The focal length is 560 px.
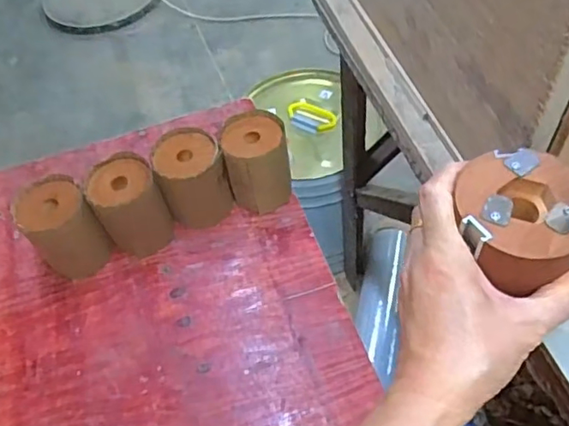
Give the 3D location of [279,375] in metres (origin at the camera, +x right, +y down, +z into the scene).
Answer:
(-0.005, 0.181, 0.623)

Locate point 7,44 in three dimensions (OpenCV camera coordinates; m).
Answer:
(-0.737, -0.448, 1.499)

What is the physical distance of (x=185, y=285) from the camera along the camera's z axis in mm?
693

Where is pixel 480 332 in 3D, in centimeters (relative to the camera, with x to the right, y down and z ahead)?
(10.7, 6.5, 30.8)

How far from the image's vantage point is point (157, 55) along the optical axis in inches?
58.00

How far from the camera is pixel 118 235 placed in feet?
2.233

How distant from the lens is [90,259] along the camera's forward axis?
68.5 centimetres

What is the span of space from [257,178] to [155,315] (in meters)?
0.205

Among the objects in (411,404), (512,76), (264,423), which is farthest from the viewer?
(264,423)

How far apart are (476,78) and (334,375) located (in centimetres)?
35.9

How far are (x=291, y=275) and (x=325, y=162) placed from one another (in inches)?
12.48

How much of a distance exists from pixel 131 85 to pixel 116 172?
830 millimetres

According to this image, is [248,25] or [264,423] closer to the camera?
[264,423]

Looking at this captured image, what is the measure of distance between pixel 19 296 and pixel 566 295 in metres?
0.622

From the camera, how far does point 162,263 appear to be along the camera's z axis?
71.1 cm

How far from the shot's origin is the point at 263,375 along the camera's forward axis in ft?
2.052

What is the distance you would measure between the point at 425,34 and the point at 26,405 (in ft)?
1.827

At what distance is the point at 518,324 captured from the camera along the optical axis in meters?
0.313

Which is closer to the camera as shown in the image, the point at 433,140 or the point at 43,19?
the point at 433,140

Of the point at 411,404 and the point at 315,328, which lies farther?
the point at 315,328

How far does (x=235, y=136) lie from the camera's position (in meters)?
0.677

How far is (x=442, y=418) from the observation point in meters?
0.296

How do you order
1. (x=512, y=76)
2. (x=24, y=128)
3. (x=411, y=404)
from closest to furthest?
(x=411, y=404) < (x=512, y=76) < (x=24, y=128)
